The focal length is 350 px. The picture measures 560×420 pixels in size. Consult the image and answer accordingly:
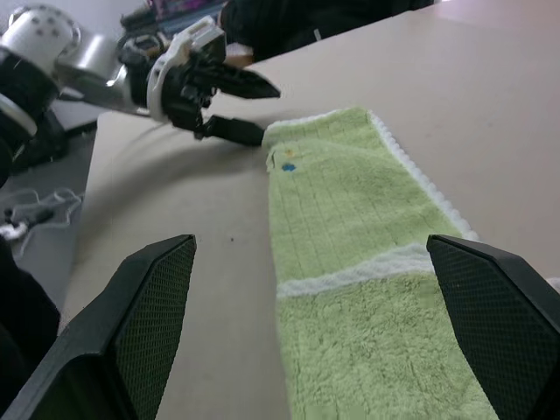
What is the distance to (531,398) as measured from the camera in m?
0.062

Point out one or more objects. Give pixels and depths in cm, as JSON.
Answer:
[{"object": "cloth", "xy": [351, 288], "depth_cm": 19.4}]

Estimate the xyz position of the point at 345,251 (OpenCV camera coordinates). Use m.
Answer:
(0.045, 0.027, 0.220)

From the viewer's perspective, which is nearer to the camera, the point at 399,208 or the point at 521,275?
the point at 521,275

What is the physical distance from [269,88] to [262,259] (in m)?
0.194

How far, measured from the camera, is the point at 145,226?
0.304 m

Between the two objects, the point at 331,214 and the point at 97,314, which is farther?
the point at 331,214

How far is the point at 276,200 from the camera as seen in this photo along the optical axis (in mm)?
273

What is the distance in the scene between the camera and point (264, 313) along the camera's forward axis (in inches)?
8.12

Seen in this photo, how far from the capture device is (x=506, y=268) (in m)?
0.071

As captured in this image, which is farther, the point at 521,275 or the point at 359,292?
the point at 359,292

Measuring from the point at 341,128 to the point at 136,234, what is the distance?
0.720 feet

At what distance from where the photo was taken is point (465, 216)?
0.760 ft

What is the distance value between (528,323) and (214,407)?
15.7 centimetres

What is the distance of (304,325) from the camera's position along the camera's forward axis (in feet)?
0.616

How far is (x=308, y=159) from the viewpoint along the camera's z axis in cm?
30.7

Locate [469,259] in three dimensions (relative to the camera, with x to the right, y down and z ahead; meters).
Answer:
(0.046, 0.012, 0.081)

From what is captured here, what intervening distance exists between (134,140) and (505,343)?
0.450m
